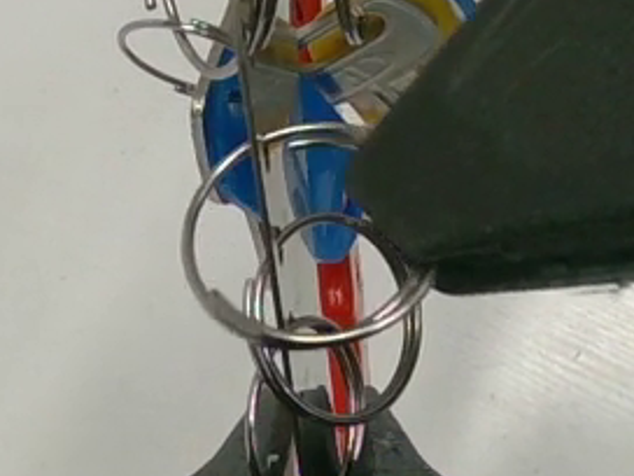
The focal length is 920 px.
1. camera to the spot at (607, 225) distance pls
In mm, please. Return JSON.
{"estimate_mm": 73}
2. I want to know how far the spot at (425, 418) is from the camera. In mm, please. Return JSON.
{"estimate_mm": 436}
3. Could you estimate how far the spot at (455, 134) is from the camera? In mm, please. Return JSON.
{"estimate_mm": 79}
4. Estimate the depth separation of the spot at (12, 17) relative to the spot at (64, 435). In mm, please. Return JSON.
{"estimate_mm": 82}
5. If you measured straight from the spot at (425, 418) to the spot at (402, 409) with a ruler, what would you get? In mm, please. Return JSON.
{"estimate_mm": 12}
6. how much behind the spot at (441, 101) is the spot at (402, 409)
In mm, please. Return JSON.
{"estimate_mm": 359}
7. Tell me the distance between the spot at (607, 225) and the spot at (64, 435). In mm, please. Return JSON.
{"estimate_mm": 440}
